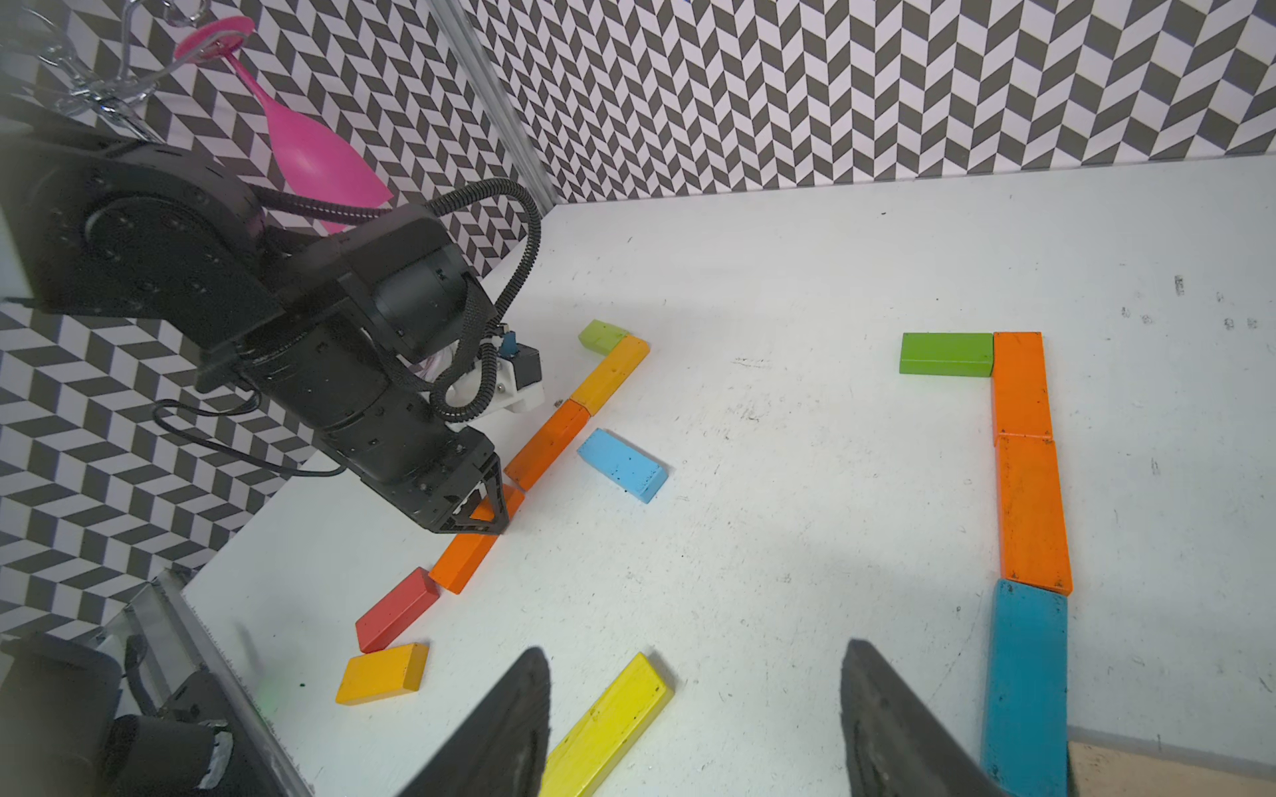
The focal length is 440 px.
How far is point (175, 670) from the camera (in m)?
0.394
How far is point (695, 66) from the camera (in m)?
0.532
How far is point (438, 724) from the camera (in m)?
0.293
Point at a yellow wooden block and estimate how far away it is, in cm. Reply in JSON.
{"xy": [606, 718], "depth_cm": 25.4}
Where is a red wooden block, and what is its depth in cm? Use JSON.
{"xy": [397, 609], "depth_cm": 34.7}
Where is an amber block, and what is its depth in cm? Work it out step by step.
Pixel: (613, 373)
Edges: (582, 406), (641, 340)
Size in pixels = sqrt((641 - 582)^2 + (406 - 340)^2) = 89 px
Actual size ≈ 8.8 cm
Distance from the camera = focal length * actual size / size in pixels = 440 * 8.8 / 89 = 43.5 cm
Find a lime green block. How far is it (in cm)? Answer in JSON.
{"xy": [603, 333], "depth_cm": 48.7}
